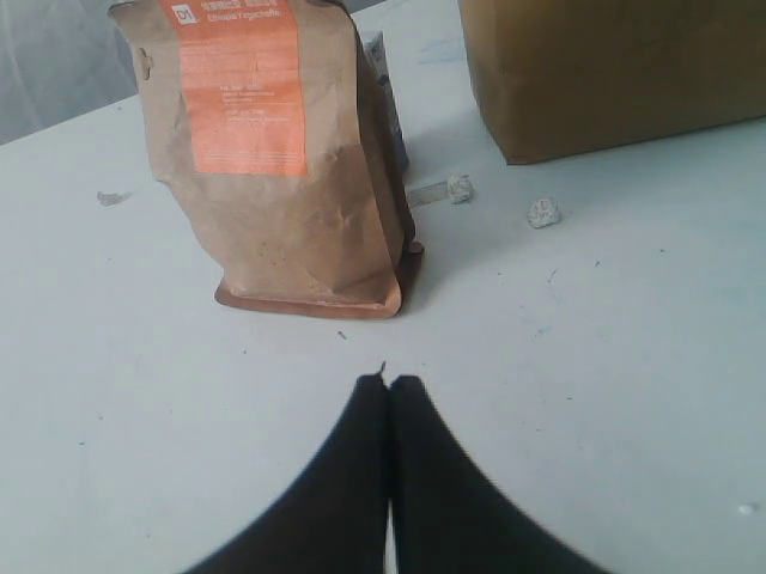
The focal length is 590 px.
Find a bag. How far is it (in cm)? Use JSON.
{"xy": [269, 142], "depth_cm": 25.1}
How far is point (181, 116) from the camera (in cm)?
25.3
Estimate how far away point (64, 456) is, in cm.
29.4
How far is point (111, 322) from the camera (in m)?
0.368
